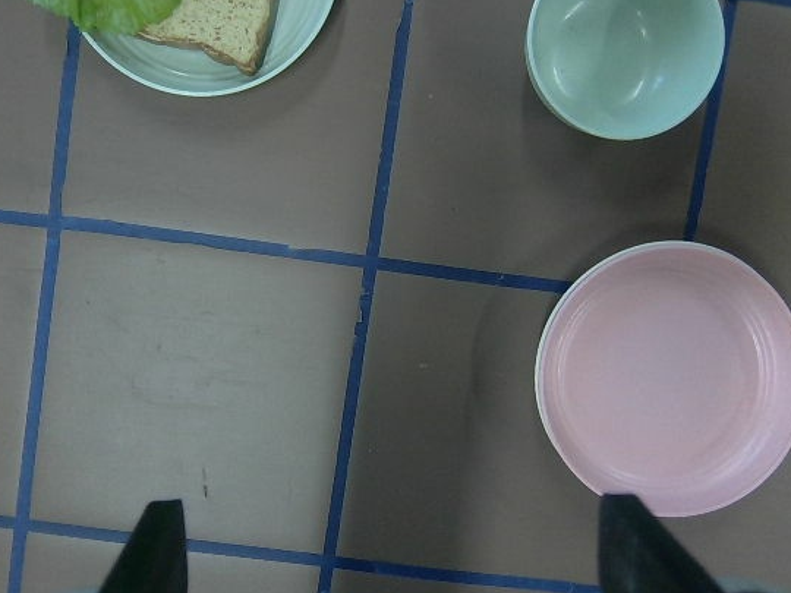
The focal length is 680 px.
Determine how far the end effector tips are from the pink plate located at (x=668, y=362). 0.441 m
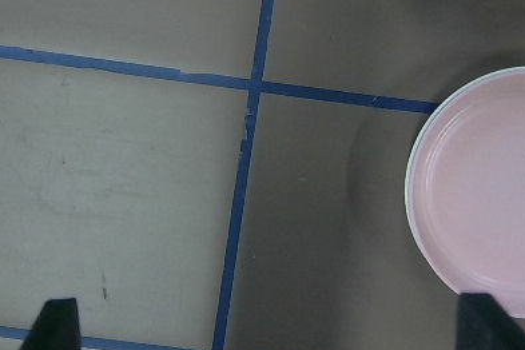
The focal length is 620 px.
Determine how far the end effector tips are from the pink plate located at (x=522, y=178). 0.442 m
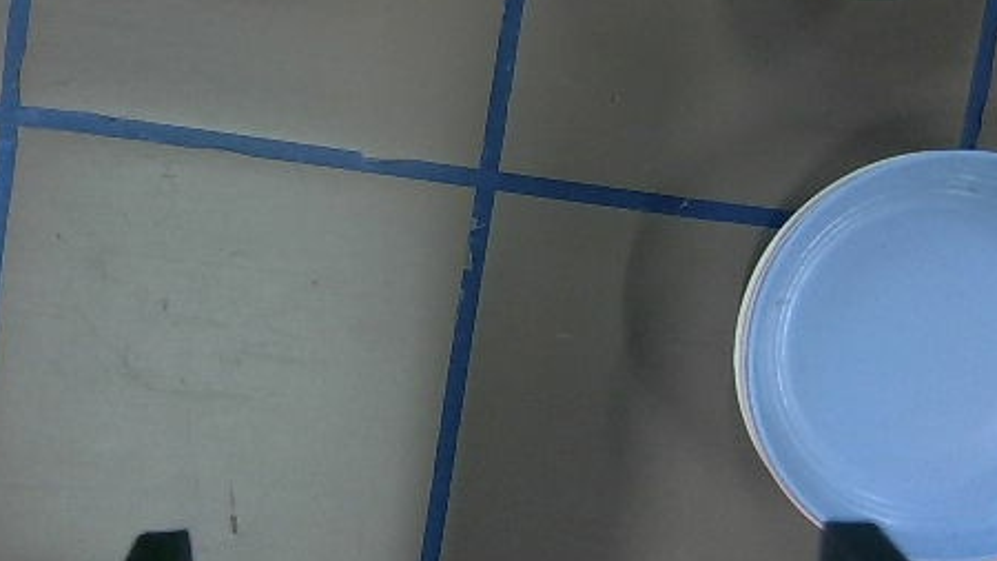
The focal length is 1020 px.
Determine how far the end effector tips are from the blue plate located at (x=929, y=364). 0.443 m
